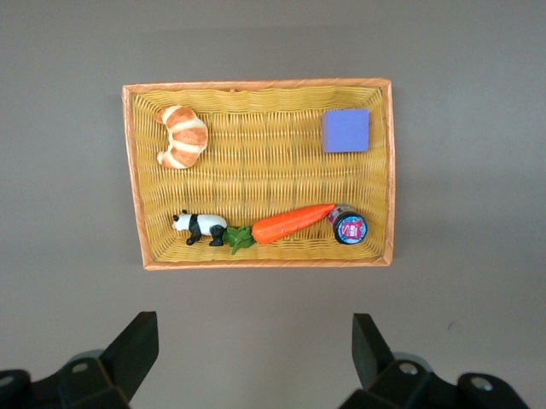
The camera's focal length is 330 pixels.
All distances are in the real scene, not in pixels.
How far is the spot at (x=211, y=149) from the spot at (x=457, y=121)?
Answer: about 413 mm
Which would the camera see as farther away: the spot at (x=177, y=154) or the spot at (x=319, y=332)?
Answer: the spot at (x=319, y=332)
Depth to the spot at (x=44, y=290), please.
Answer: about 595 mm
